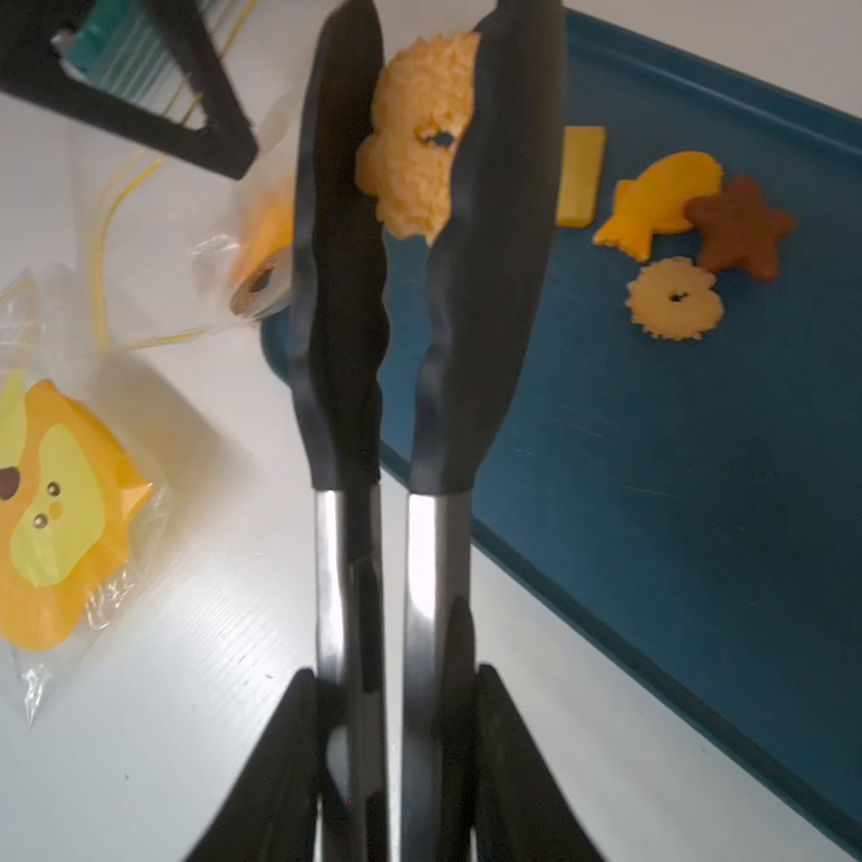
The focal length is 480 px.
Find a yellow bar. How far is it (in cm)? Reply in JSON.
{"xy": [581, 174], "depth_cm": 26.1}
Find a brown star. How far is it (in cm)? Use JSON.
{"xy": [738, 228], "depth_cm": 22.9}
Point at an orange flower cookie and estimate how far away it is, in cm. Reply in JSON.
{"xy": [422, 142], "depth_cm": 8.2}
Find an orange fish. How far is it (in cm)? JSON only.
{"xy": [661, 197], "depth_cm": 24.5}
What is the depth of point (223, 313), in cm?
30.5
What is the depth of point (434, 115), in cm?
8.0
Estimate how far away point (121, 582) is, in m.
0.259
